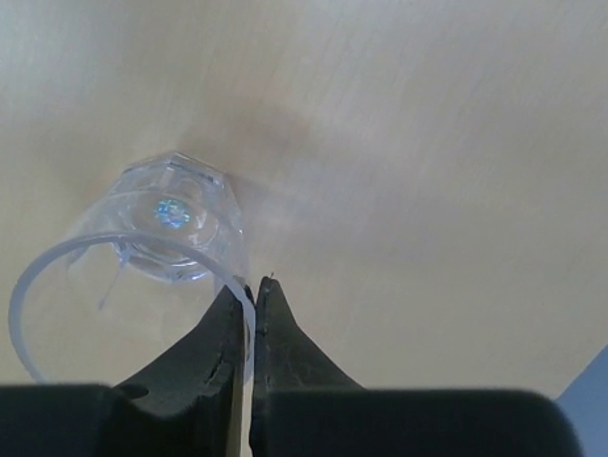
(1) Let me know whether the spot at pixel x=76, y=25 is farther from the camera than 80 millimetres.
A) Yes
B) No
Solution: A) Yes
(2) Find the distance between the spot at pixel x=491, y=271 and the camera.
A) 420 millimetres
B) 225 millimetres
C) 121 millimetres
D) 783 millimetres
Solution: B) 225 millimetres
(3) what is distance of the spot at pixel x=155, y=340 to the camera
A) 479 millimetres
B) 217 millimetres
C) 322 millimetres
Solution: B) 217 millimetres
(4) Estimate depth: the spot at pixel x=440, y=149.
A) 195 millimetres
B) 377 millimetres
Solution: A) 195 millimetres
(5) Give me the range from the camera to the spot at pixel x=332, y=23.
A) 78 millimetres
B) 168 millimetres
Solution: B) 168 millimetres
